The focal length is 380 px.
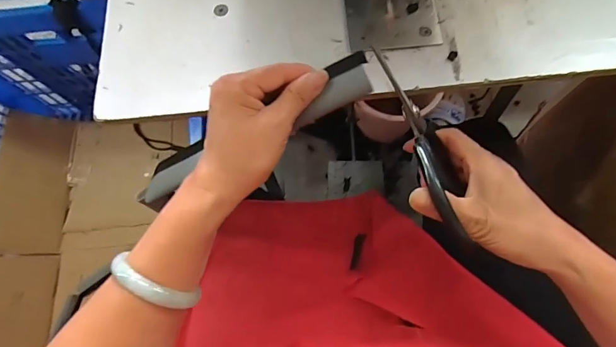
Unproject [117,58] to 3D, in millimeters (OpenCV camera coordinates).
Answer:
(-191, -116, 388)

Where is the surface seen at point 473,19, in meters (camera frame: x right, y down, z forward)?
(0.171, -0.159, 0.372)

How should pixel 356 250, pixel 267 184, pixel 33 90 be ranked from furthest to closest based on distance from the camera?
pixel 33 90 > pixel 267 184 > pixel 356 250

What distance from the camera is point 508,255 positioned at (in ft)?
0.884

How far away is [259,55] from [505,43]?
0.816ft

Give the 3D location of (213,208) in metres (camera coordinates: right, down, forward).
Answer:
(-0.068, 0.025, 0.281)

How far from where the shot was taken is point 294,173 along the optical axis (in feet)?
3.371

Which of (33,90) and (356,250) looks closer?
(356,250)

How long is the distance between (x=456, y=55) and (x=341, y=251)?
30.2cm

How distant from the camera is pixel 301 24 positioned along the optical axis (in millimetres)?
388

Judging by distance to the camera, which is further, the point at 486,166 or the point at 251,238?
the point at 251,238

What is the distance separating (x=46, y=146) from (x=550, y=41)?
3.832 ft

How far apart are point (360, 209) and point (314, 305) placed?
0.181 metres

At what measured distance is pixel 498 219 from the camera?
0.887 feet

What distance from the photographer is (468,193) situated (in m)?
0.291

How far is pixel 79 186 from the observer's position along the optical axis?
107.4cm

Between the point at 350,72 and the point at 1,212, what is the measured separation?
1.031m

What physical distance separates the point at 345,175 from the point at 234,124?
570 mm

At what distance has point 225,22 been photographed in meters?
0.397

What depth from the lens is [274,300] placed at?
1.451 ft

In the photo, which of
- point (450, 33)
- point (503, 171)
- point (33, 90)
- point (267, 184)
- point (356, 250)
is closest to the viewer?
point (503, 171)

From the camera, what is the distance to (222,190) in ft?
0.921

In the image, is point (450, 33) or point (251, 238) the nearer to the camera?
point (450, 33)
